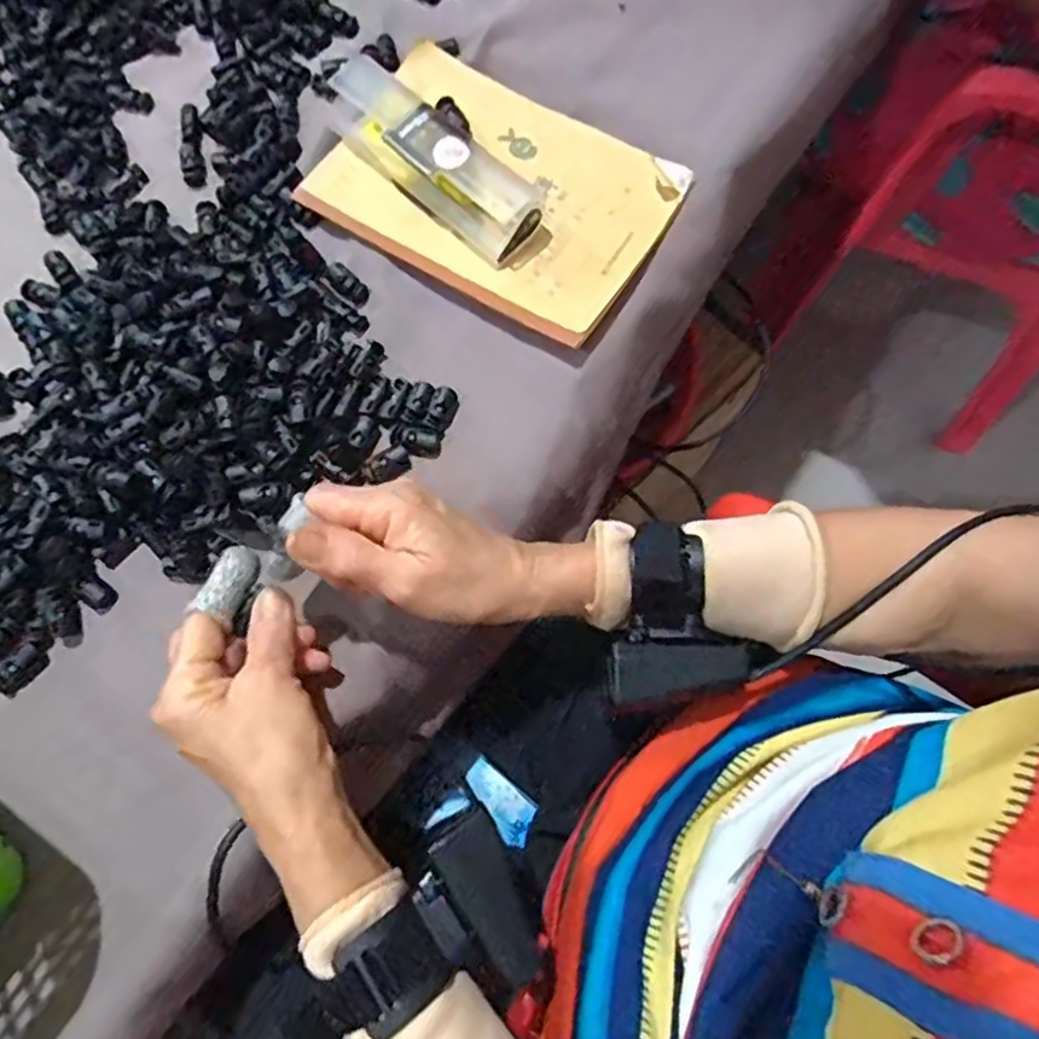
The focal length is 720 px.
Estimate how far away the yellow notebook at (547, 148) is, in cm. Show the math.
Edges: (336, 145), (625, 288)
Physical span: about 20.1 cm
Span in pixels = sqrt((625 - 336)^2 + (288 - 145)^2) = 322 px
Distance = focal length * physical span / span in pixels = 720 * 20.1 / 322 = 44.9 cm
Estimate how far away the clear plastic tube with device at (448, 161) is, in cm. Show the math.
Edges: (330, 78), (529, 236)
Physical span: about 15.5 cm
Span in pixels = sqrt((529 - 330)^2 + (236 - 78)^2) = 254 px
Distance = focal length * physical span / span in pixels = 720 * 15.5 / 254 = 43.9 cm
